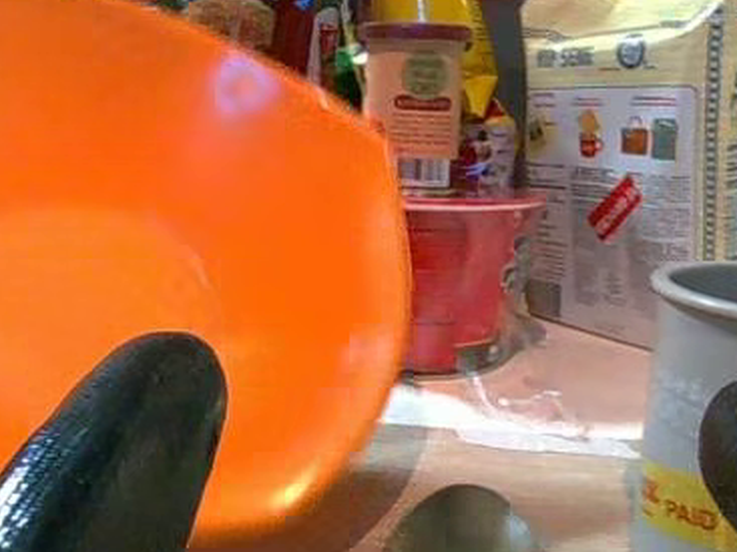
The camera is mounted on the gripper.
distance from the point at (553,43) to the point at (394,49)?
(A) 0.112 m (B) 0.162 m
A

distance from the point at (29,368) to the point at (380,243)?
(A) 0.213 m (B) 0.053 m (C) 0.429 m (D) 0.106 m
D

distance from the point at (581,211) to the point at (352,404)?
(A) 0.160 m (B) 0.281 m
B

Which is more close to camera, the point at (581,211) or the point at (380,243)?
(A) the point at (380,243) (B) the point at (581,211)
A

